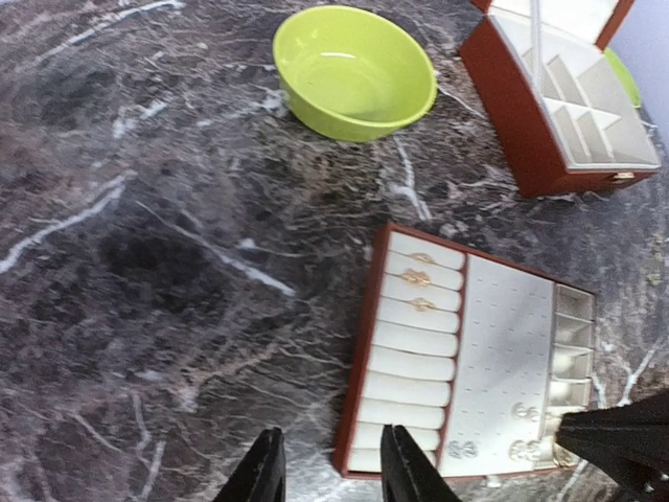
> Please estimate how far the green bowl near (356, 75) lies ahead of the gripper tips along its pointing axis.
around 23.0 centimeters
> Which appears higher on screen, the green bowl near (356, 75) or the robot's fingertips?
the green bowl near (356, 75)
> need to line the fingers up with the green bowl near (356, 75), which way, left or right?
right
